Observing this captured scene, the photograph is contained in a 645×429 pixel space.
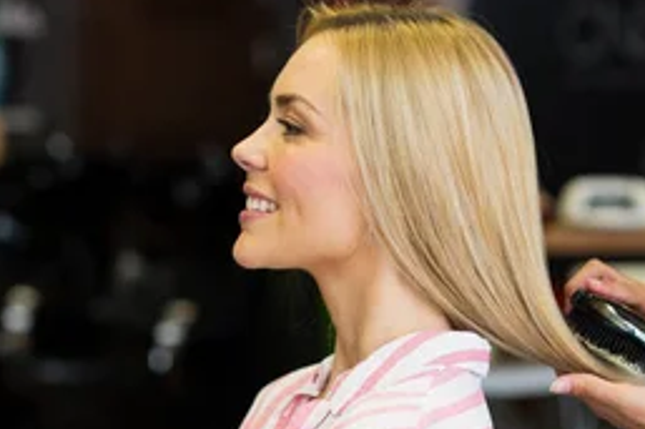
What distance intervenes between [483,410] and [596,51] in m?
6.31

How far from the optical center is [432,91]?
1.41 meters

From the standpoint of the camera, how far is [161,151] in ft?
28.8

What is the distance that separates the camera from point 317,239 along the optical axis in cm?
144

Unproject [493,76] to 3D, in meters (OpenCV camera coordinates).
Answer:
(0.13, -0.11, 1.42)

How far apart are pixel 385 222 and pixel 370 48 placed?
0.45ft

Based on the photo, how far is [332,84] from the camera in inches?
56.5

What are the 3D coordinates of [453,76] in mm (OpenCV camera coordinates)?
(100, -105, 1412)

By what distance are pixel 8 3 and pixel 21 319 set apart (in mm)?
2174

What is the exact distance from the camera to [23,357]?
20.7 feet

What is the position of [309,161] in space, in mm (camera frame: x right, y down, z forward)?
(-10, -41, 1438)

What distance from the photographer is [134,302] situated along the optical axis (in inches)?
243

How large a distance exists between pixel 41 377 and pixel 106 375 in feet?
0.84

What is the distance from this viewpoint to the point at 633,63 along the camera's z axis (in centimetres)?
743

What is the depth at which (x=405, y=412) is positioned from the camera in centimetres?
134

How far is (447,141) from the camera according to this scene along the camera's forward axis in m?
1.40

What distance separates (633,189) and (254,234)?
3.45 metres

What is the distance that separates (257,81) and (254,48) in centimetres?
16
